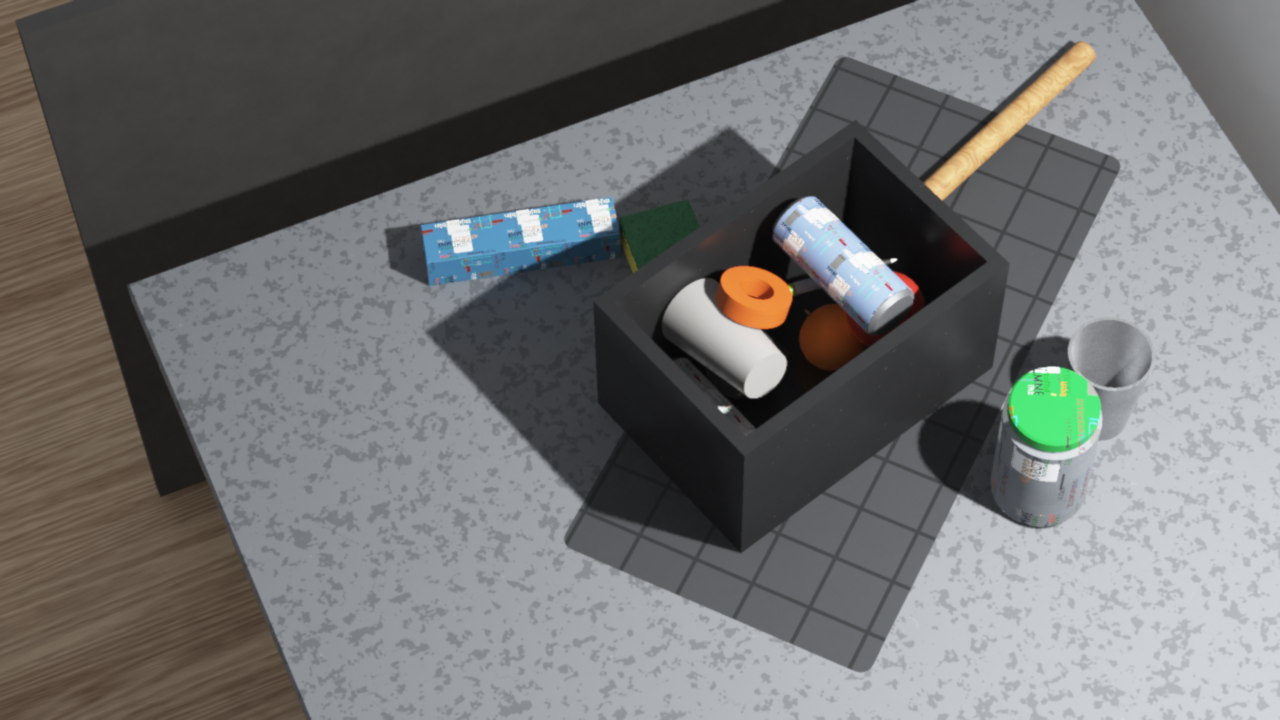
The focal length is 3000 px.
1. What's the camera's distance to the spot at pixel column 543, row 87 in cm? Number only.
318
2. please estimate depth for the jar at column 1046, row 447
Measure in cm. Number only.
252
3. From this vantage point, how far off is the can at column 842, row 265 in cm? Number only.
259
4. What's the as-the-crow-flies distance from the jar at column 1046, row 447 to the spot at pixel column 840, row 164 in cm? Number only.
33
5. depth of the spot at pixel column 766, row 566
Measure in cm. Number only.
262
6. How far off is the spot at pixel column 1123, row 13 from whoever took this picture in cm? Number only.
294
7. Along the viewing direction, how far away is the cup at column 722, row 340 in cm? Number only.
260
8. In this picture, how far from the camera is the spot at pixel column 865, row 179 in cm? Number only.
269
